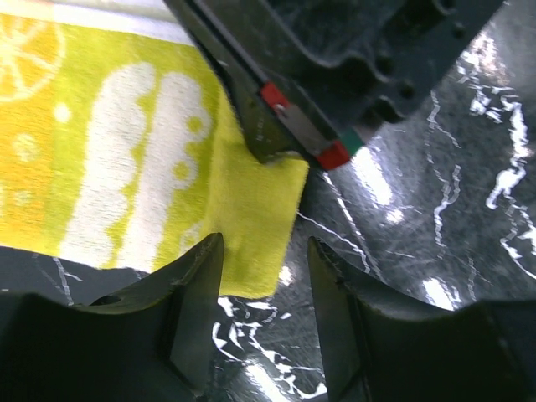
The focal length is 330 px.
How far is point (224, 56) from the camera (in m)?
0.06
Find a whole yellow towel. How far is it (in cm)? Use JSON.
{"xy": [127, 163], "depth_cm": 15.1}
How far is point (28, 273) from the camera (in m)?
0.19
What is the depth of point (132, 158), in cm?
15.0
